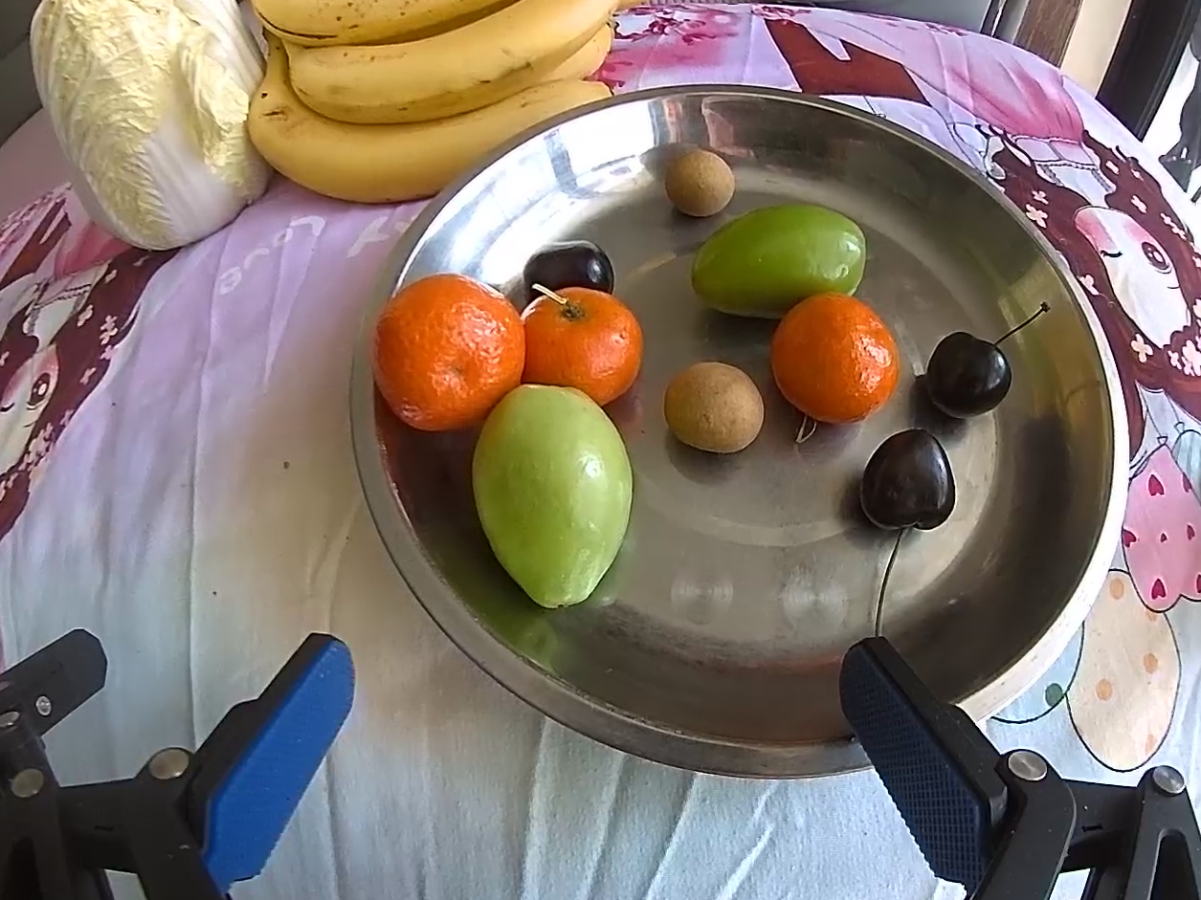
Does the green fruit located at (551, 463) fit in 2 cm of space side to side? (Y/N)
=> N
